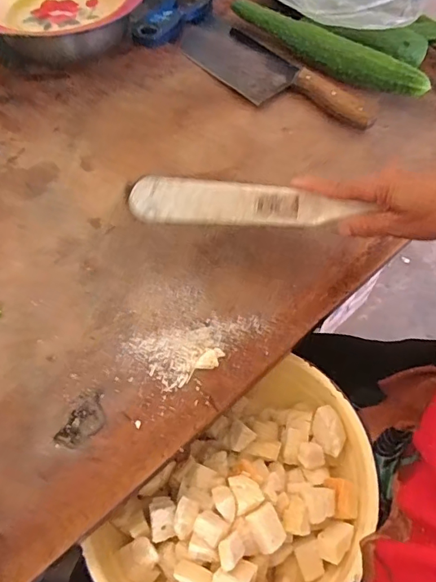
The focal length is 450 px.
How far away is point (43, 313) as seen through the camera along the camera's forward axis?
419 mm

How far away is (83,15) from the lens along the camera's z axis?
0.576 meters

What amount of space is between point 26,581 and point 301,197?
0.364 metres

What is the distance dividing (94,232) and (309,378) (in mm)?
263

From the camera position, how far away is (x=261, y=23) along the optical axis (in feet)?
1.992

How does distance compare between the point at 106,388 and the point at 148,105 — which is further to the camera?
the point at 148,105

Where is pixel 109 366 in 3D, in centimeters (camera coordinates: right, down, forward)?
(-9.5, 6.5, 40.0)

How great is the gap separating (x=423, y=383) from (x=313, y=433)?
111 mm

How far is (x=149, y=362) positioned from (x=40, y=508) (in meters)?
0.135

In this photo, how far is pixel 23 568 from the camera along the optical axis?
335mm

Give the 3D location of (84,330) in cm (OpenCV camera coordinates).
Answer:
(-12.1, 3.5, 41.5)

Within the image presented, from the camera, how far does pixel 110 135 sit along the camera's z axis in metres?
0.523

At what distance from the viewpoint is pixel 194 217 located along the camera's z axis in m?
0.402

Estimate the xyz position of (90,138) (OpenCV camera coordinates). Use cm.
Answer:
(-14.9, -17.9, 51.8)

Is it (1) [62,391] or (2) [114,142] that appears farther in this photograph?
(2) [114,142]

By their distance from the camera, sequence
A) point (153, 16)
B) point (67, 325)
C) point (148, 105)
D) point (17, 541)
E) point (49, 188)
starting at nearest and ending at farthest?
point (17, 541), point (67, 325), point (49, 188), point (148, 105), point (153, 16)

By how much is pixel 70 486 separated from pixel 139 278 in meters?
0.188

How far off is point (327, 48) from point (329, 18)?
0.159 feet

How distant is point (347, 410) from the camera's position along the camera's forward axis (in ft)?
1.394

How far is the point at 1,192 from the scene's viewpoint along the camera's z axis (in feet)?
1.559

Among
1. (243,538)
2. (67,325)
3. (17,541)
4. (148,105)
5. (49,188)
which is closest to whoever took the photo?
(17,541)

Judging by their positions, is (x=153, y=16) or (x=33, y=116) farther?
(x=153, y=16)

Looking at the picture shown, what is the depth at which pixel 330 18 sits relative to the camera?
0.579m
